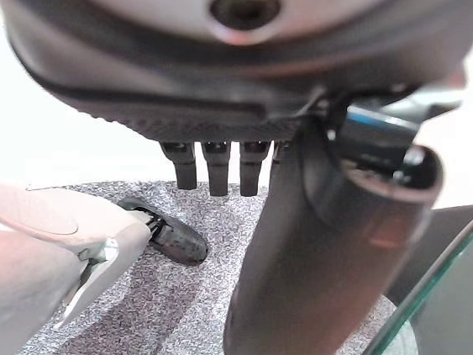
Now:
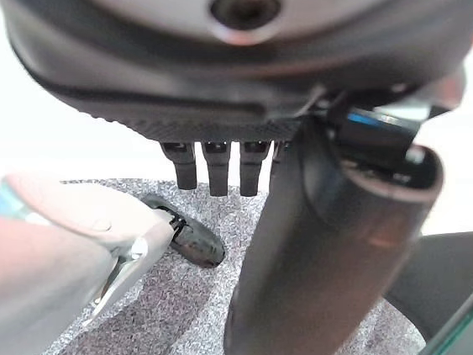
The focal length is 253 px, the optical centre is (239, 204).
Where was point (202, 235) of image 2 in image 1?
[183, 233]
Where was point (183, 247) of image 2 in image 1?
[165, 247]
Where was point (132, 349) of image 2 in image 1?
[121, 352]
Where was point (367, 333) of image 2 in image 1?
hidden
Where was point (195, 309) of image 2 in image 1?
[182, 308]
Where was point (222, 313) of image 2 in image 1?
[209, 309]
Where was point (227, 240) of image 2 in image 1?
[209, 236]
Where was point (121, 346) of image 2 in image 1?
[109, 350]
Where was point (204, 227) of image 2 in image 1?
[185, 225]
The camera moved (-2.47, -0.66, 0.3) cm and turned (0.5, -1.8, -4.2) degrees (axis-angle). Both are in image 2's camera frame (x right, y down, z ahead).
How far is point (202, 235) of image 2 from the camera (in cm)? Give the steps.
Match in image 1: (183, 233)
Lens distortion: small
Without the rotation = (183, 233) rotated by (-0.5, 1.8, 4.2) degrees = (189, 231)
Disparity in x = 189 − 202 = -13 px
Pixels from centre = 189 − 239 = -50 px
Depth = (focal length × move right − pixels from centre × move ahead) ÷ disparity = (253 × (-2.47) − (-50) × 0.3) ÷ (-13) = (-624.91 − (-15)) ÷ (-13) = -609.91 ÷ (-13) = 46.9 cm
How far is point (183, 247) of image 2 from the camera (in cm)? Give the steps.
Match in image 1: (165, 247)
Lens distortion: small
Without the rotation = (165, 247) rotated by (-0.5, 1.8, 4.2) degrees = (170, 244)
Disparity in x = 170 − 183 = -13 px
Pixels from centre = 170 − 239 = -69 px
Depth = (focal length × move right − pixels from centre × move ahead) ÷ disparity = (253 × (-2.47) − (-69) × 0.3) ÷ (-13) = (-624.91 − (-20.7)) ÷ (-13) = -604.21 ÷ (-13) = 46.5 cm
